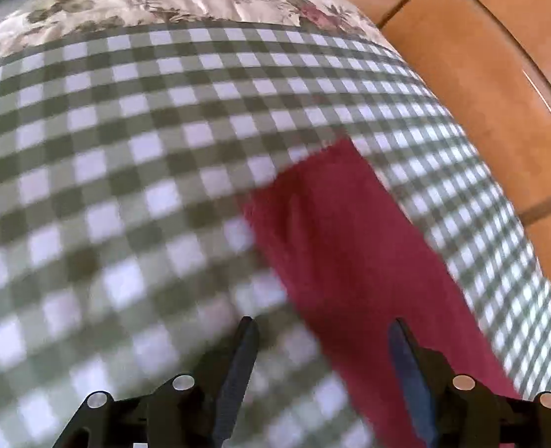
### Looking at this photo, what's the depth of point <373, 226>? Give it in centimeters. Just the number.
18.2

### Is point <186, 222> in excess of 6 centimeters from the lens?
Yes

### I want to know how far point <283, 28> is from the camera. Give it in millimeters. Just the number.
253

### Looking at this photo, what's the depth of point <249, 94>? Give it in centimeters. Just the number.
19.3

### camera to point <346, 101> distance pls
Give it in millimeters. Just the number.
241

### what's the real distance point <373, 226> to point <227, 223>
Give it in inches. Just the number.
3.6

